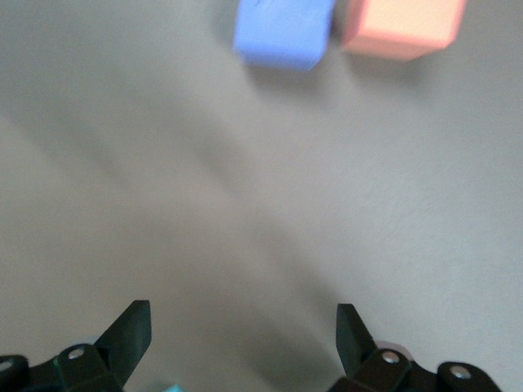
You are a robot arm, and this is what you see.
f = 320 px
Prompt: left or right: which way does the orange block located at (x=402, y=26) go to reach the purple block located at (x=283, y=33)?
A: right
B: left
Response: B: left

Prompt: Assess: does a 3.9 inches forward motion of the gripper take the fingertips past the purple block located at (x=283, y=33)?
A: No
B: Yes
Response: B: Yes

